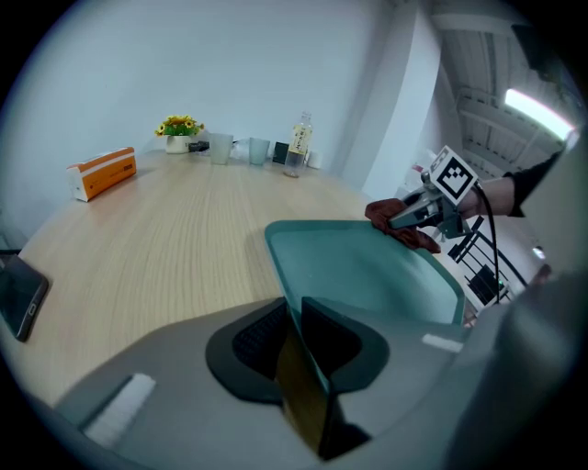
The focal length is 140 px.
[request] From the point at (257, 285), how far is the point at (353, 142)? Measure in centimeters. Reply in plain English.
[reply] Straight line: 128.4 cm.
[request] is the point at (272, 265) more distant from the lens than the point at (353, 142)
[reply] no
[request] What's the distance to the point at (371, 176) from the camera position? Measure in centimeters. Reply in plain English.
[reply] Looks like 93.9 cm.
